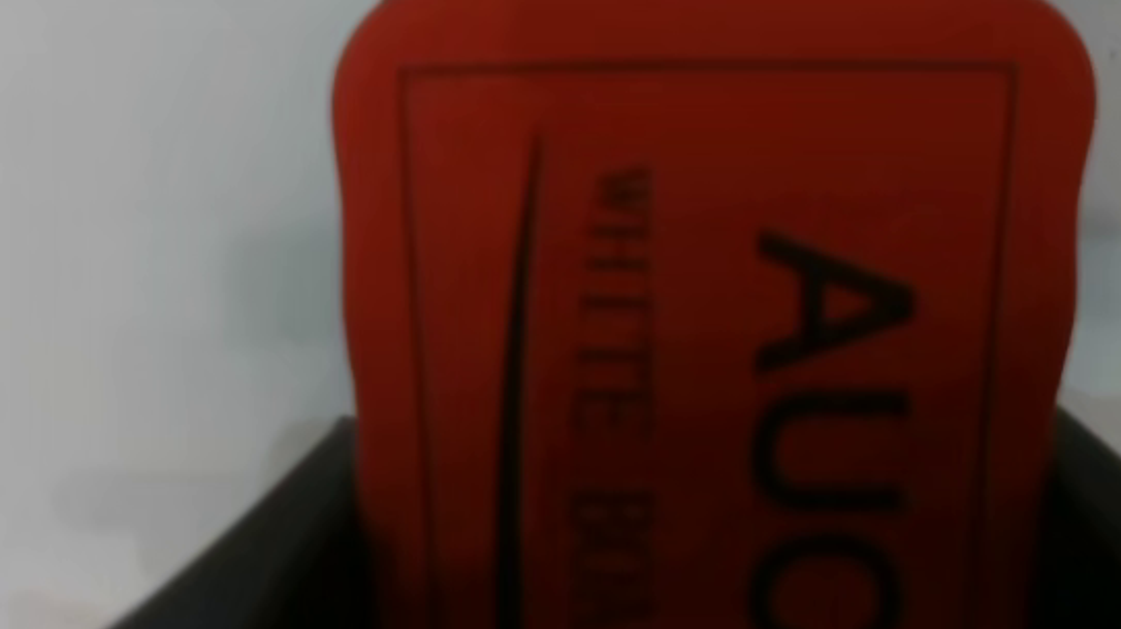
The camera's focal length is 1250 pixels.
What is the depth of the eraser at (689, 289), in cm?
9.1
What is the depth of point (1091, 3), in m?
0.148
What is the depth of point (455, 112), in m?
0.088
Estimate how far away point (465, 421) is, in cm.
9.3
